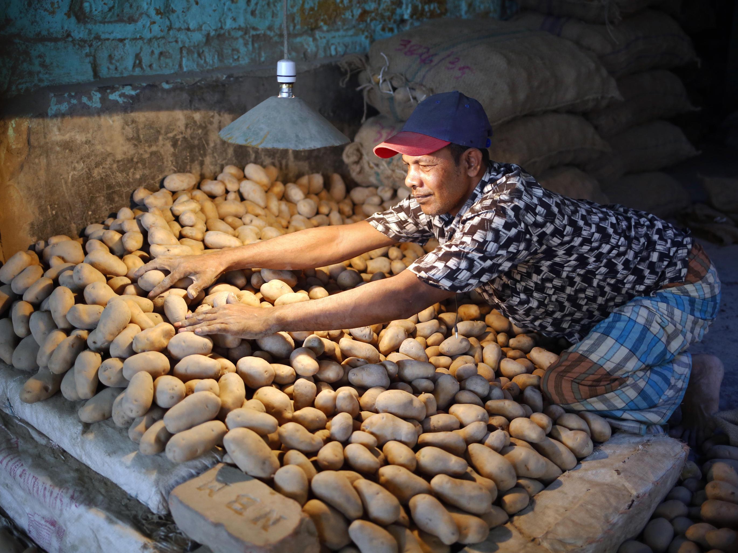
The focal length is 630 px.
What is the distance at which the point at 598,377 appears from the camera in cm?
221

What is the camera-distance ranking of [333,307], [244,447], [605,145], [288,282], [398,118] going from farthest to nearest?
[605,145] > [398,118] > [288,282] > [333,307] > [244,447]

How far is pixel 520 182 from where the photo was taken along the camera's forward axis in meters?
2.09

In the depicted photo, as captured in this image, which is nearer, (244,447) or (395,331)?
(244,447)

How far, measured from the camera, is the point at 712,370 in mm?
2512

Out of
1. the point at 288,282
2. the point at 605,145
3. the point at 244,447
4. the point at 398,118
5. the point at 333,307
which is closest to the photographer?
the point at 244,447

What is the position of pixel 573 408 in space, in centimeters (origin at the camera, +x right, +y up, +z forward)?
(72, -47, 222)

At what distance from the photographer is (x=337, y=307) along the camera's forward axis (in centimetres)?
201

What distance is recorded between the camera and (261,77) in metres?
3.18

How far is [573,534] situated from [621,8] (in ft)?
11.1

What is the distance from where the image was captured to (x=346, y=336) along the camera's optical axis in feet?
7.57

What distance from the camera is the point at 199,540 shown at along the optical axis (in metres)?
1.58

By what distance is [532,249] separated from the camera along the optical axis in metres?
2.08

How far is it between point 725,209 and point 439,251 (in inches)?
137

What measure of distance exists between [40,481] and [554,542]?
1.59 meters

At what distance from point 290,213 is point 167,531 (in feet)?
5.97

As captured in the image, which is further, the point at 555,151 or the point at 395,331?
the point at 555,151

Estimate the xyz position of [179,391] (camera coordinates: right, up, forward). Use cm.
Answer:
(-55, -33, 184)

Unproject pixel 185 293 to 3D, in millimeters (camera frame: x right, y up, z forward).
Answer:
(-661, -61, 2297)

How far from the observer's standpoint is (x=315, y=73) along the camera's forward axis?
3.39 m

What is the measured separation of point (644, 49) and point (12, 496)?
4259 mm

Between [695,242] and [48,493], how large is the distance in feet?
8.33

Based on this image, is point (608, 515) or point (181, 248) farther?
point (181, 248)
